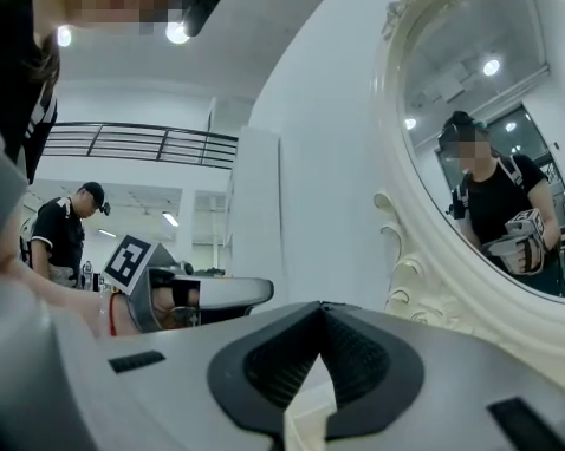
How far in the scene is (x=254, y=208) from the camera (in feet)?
3.12

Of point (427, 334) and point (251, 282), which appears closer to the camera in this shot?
point (427, 334)

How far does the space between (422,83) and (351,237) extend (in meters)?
0.41

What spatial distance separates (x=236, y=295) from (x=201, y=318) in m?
0.05

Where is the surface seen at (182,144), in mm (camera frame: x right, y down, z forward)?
(-2009, -1522, 3196)

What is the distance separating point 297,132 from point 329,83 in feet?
1.00

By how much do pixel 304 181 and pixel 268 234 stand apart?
1.150 ft

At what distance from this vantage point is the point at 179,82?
3396mm

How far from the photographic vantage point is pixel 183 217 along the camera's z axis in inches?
111.46

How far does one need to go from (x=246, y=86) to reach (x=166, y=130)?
2.20 meters

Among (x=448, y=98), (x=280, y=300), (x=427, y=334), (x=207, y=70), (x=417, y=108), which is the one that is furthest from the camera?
(x=207, y=70)

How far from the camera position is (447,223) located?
0.18 meters

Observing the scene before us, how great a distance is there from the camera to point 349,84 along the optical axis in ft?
1.50

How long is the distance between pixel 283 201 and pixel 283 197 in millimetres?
20

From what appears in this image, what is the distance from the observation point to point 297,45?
1.02 metres

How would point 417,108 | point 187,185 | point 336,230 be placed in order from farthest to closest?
1. point 187,185
2. point 336,230
3. point 417,108

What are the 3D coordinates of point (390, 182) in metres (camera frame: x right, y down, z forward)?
(0.180, -0.072, 0.258)

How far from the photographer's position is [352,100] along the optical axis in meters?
0.44

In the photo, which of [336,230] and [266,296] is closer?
[266,296]

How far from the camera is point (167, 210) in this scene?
4039 mm

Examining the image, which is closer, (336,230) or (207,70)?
(336,230)

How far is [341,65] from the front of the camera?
1.632 feet

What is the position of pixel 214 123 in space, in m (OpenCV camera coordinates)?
(-1.678, -2.340, 3.813)
